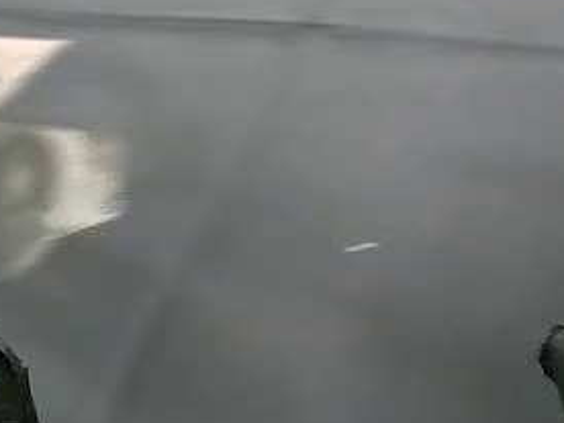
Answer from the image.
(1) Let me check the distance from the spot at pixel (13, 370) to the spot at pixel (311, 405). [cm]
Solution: 6.0 centimeters or so.
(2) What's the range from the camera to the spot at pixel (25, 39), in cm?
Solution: That's 27.1 centimeters.
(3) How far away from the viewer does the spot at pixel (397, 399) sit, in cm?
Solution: I'd say 14.0 centimeters.
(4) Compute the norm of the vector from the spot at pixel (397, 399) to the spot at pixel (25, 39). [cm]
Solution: Looks like 18.7 centimeters.
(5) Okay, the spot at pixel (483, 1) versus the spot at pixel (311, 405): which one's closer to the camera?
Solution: The spot at pixel (311, 405) is closer to the camera.
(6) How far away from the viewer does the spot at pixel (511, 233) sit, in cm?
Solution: 17.6 centimeters or so.
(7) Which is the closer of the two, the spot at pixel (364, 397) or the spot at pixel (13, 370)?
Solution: The spot at pixel (13, 370) sits closer.
